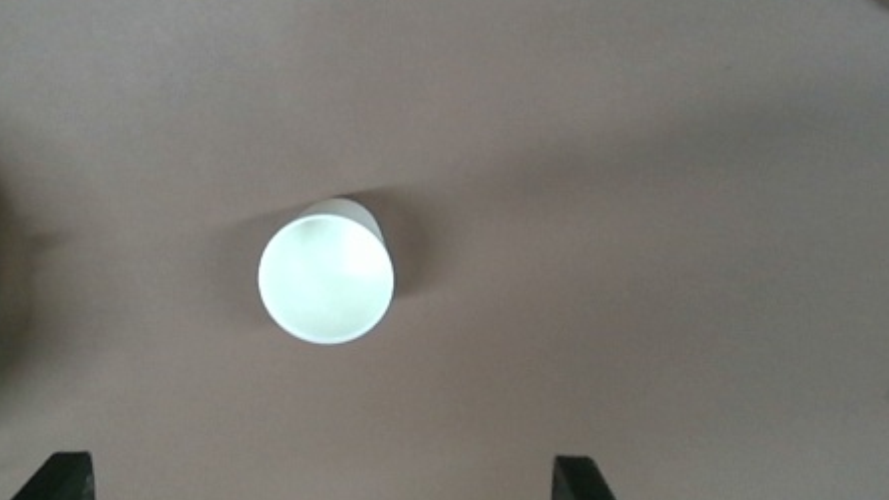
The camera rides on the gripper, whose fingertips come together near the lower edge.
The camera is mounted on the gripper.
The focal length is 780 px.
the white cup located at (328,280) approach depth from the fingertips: 29 centimetres.
